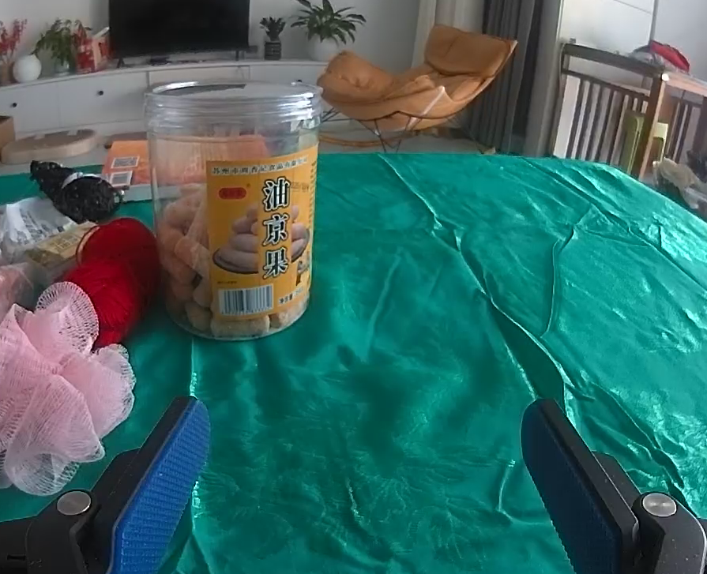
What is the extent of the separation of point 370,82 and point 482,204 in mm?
2067

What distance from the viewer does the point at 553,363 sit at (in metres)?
0.308

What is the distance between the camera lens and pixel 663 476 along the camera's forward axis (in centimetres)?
22.1

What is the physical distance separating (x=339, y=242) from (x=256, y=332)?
6.12 inches

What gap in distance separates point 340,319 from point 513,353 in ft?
0.412

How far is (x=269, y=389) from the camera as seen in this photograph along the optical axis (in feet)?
0.930

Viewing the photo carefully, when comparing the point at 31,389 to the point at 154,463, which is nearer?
the point at 154,463

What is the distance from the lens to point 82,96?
8.548 ft

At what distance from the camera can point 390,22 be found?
3.010 m

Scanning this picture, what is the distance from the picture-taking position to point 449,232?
0.476 metres

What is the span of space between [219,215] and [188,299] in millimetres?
64

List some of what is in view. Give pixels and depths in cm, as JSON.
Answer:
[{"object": "puff", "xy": [40, 384], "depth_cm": 18.7}, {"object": "snack jar", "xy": [238, 210], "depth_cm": 28.5}]

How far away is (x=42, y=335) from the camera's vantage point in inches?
7.92

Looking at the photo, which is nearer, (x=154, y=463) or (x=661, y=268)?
(x=154, y=463)

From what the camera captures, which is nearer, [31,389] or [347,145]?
[31,389]

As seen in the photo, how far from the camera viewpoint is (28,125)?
8.426 ft

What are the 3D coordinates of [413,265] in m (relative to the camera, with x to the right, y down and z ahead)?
(0.052, -0.018, 0.418)

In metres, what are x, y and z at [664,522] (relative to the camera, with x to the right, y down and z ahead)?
(0.052, 0.040, 0.062)
